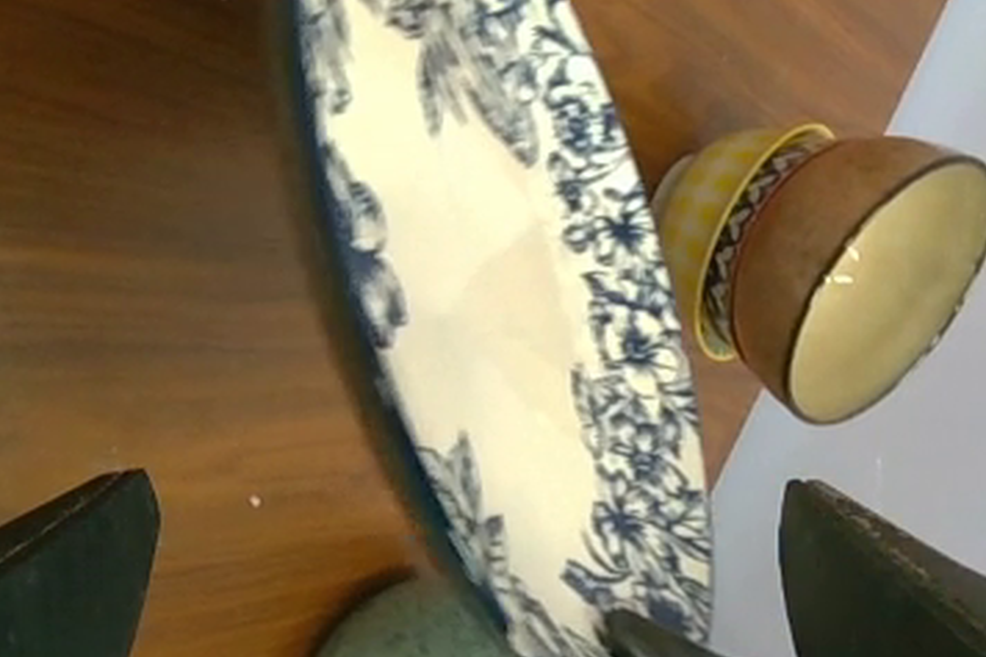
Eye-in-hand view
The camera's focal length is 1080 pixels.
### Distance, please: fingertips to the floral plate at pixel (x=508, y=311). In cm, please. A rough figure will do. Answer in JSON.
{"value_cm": 11}

